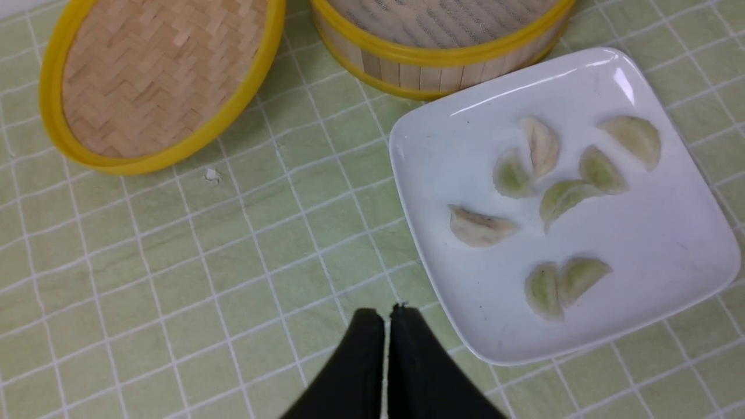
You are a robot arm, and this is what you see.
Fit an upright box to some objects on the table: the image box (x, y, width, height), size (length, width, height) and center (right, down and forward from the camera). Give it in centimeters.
1. white square plate: [390, 48, 350, 317], [23.6, 23.4, 2.2], [15.0, -0.8, 44.2] cm

